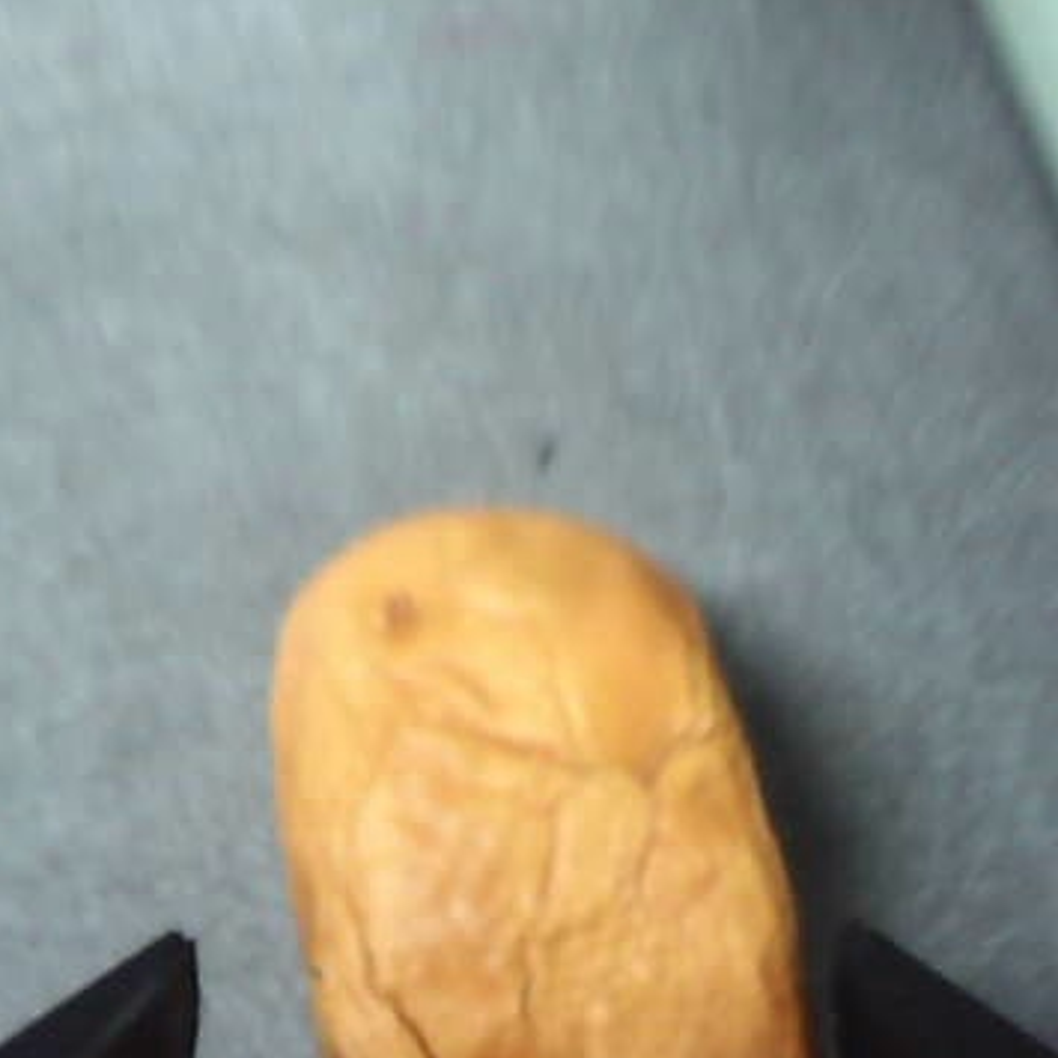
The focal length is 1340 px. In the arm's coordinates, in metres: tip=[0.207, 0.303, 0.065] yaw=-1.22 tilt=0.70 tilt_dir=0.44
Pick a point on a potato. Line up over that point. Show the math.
Potato: at (534, 835)
Spot straight below the gripper: (523, 974)
Offset right in the picture: about 0.002 m
Offset up in the picture: about 0.010 m
Picture right, in the arm's axes = (cos(yaw), sin(yaw)) = (cos(-1.22), sin(-1.22)) = (0.344, -0.939)
Picture up, in the arm's axes = (-sin(yaw), cos(yaw)) = (0.939, 0.344)
Move = offset right * picture right + offset up * picture up = 0.002 * (0.344, -0.939) + 0.010 * (0.939, 0.344) = (0.010, 0.002) m
New position = tip + move = (0.207, 0.303) + (0.010, 0.002) = (0.217, 0.305) m
Distance to move = sqrt(0.010^2 + 0.002^2) = 0.010 m
Already lined up (within 0.02 m)? 0.010 < 0.02, so yes
